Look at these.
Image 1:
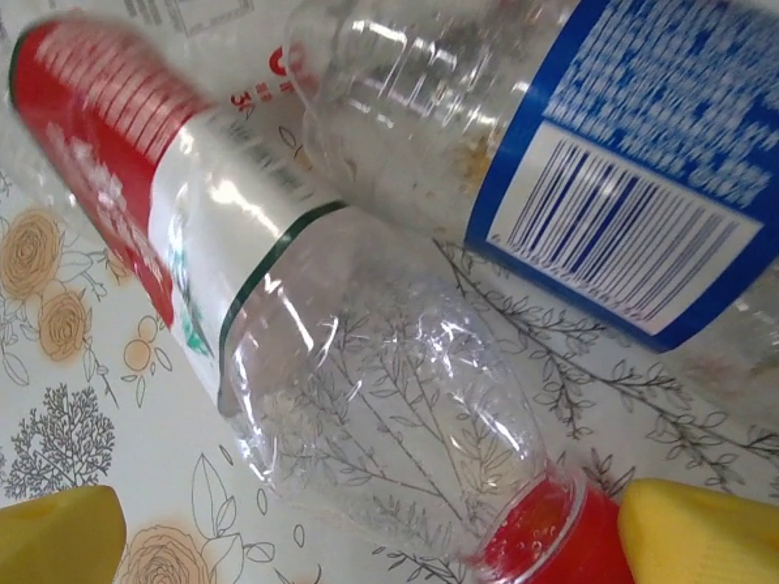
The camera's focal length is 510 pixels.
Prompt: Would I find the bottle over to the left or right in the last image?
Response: Right.

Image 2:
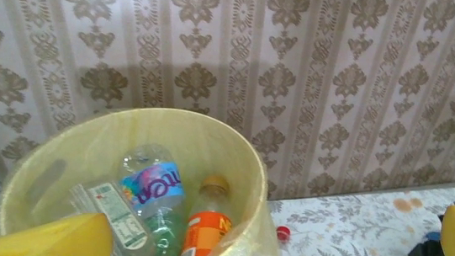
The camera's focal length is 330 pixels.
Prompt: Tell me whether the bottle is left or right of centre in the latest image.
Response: Left.

